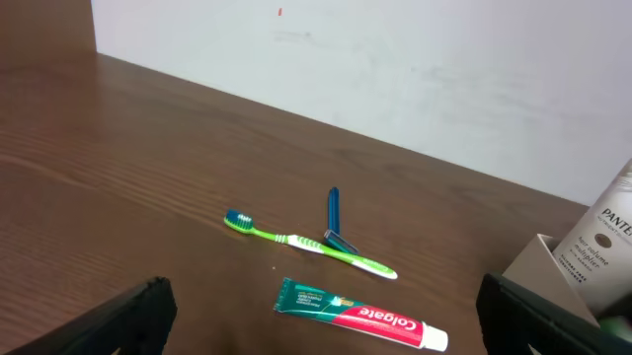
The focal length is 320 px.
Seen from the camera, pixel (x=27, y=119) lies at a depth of 0.399 metres.
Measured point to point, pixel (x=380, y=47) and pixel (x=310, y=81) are 0.135 metres apart.
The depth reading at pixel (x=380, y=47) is 0.534 metres.
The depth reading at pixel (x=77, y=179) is 0.333 metres.
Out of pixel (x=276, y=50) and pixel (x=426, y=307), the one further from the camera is pixel (x=276, y=50).
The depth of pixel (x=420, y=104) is 0.567 metres.
